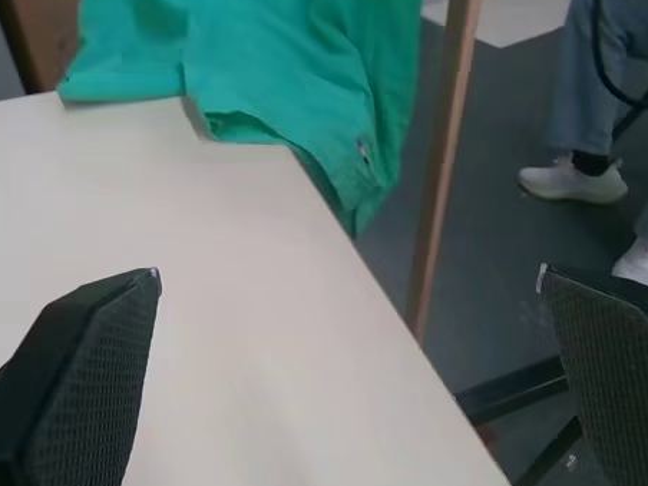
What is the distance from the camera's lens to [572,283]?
9.5cm

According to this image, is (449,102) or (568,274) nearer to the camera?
(568,274)

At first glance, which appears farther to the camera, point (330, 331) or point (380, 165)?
point (380, 165)

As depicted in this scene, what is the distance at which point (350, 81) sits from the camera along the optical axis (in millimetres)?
487

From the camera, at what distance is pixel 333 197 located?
453 mm

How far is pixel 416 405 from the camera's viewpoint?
261 mm

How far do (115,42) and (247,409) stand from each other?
1.223 ft

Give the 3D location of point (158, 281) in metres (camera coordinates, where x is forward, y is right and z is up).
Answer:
(0.104, -0.031, -0.007)

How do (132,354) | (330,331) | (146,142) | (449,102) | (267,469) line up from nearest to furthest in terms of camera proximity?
(132,354) < (267,469) < (330,331) < (146,142) < (449,102)

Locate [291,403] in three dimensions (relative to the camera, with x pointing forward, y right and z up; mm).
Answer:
(260, -15, -74)

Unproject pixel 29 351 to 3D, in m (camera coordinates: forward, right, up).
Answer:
(0.069, -0.037, -0.014)

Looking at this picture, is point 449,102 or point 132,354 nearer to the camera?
point 132,354

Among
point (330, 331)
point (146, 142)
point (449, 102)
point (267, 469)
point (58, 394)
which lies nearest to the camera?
point (58, 394)

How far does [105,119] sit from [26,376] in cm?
43.8

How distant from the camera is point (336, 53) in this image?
0.490 meters

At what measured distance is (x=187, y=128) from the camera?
1.482ft

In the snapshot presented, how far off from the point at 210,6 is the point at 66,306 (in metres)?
0.461

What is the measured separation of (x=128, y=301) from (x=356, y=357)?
0.674ft

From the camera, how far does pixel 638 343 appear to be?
7.7 cm

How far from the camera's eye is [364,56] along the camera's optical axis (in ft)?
1.621

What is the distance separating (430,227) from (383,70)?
1.440ft

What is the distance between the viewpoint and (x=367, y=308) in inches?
12.13

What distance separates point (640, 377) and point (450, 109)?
0.713 metres
